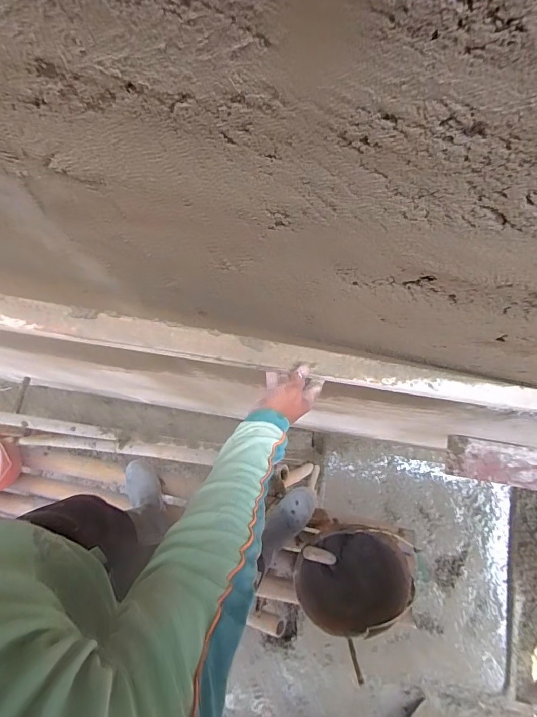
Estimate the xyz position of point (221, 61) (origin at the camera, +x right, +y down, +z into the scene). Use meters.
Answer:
(-0.024, -0.150, 0.189)

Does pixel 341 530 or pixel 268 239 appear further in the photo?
pixel 341 530

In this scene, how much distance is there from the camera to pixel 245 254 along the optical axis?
1.308ft

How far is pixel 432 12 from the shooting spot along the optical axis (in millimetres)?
151

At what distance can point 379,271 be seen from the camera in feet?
1.264

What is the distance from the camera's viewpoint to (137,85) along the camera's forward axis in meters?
0.212

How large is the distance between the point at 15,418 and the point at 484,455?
2189 millimetres

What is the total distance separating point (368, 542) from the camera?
1161 mm

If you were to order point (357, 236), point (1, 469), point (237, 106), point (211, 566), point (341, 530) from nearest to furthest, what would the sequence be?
point (237, 106) < point (357, 236) < point (211, 566) < point (341, 530) < point (1, 469)

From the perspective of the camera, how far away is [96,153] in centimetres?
27.8

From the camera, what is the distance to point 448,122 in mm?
201

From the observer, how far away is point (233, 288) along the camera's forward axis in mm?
499

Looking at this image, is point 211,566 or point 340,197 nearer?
point 340,197

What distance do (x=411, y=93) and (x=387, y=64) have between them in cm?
2.1

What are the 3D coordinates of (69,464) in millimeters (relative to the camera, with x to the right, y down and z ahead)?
(-680, 357, 1395)

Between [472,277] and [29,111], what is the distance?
375 mm

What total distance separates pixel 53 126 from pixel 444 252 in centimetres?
30.9

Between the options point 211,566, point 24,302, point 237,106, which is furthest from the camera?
point 24,302

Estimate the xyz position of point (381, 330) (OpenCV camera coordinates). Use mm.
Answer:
(166, -42, 566)

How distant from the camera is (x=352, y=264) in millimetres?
381

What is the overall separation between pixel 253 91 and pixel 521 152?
15.4cm

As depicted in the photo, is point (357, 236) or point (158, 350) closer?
point (357, 236)

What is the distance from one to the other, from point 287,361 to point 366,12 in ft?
1.686
